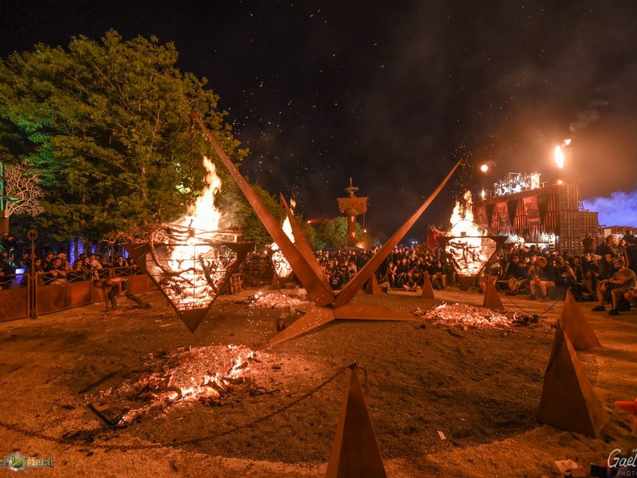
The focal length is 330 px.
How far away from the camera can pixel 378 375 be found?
536 centimetres

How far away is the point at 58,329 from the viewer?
902 centimetres

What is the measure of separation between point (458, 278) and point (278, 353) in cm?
535

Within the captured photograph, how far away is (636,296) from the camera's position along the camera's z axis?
887cm

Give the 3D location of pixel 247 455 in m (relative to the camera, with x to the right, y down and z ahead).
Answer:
(-0.72, 2.22, 3.37)

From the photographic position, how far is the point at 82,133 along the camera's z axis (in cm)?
1446

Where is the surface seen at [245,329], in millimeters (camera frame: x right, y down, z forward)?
(-1902, 2384, 8602)

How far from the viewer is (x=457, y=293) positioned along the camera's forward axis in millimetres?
14336

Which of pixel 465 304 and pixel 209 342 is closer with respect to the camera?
pixel 209 342

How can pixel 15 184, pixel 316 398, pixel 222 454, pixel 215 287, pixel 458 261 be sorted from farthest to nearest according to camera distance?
pixel 15 184
pixel 458 261
pixel 215 287
pixel 316 398
pixel 222 454

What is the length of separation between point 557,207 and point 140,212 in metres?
28.1

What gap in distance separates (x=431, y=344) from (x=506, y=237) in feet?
9.72

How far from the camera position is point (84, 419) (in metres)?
4.25

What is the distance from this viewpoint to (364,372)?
547 centimetres

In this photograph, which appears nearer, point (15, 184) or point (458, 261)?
point (458, 261)

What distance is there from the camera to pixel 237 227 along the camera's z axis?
360 inches

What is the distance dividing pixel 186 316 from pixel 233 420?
211cm

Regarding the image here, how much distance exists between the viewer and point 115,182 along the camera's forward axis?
45.8ft

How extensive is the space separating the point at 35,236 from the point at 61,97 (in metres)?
6.59

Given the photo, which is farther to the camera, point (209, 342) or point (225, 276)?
point (209, 342)

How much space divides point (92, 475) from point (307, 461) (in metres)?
2.05

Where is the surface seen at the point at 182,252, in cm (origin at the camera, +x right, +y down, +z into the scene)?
(-227, 24, 556)

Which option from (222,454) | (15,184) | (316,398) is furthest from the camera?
(15,184)
